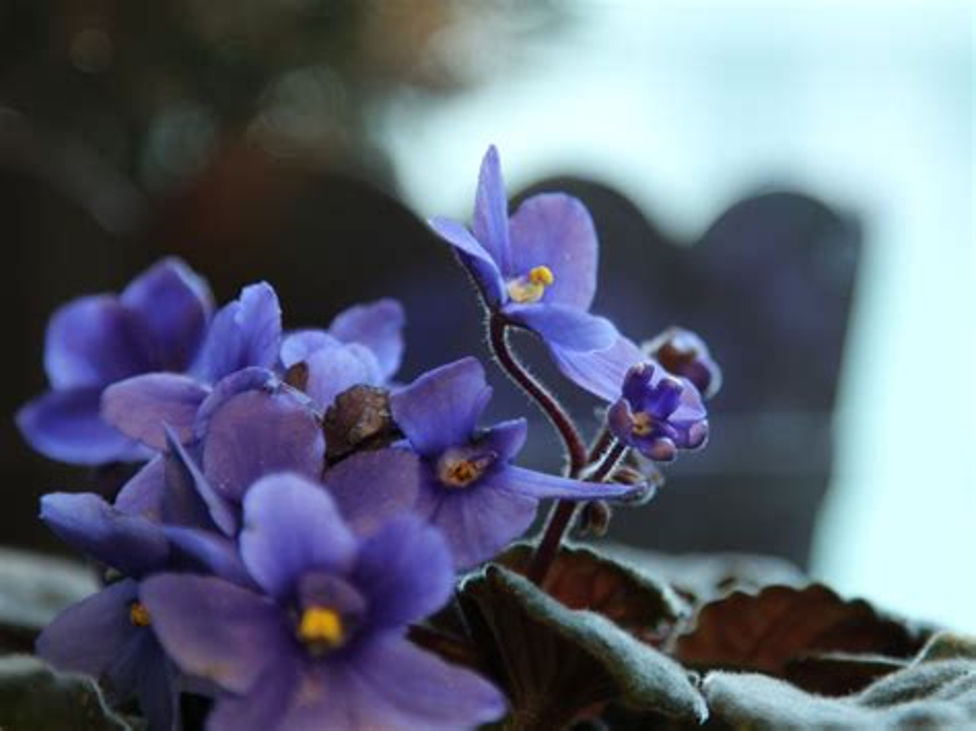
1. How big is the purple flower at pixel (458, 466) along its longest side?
Somewhere around 3.4 centimeters.
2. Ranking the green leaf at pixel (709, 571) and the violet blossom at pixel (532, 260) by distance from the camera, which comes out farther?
Looks like the green leaf.
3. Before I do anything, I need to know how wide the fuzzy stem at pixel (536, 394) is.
That'd be about 0.2 centimeters.
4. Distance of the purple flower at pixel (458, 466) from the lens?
25.9 centimeters or so.
